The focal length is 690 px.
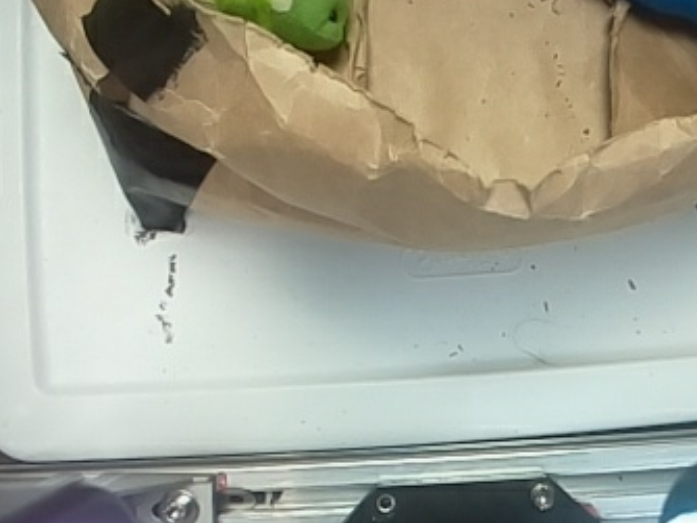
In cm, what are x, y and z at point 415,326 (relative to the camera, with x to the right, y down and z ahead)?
(2.7, 2.6, 28.2)

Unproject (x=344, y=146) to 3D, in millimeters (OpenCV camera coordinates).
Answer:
(-1, -27, 163)

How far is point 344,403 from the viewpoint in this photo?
0.28 meters

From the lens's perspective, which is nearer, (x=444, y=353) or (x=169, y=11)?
(x=169, y=11)

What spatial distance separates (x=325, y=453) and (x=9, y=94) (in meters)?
0.21

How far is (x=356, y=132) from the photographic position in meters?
0.16

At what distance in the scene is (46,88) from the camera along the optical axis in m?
0.30

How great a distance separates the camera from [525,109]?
286 millimetres

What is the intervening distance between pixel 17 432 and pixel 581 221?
0.816ft

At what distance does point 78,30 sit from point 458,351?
18.1 cm

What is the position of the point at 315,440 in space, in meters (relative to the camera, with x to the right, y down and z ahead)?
(-0.014, 0.073, 0.280)

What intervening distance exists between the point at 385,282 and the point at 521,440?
8.6 cm

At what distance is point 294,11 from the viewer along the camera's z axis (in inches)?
10.30

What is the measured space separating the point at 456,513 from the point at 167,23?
0.650 feet

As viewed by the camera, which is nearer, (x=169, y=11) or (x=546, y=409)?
(x=169, y=11)

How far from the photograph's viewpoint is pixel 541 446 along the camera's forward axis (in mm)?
275

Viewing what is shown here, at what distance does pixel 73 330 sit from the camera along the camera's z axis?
0.29 m

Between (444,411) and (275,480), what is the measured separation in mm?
75

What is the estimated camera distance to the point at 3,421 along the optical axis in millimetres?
292

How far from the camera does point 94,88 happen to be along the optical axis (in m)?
0.19

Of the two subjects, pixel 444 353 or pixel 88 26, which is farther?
pixel 444 353
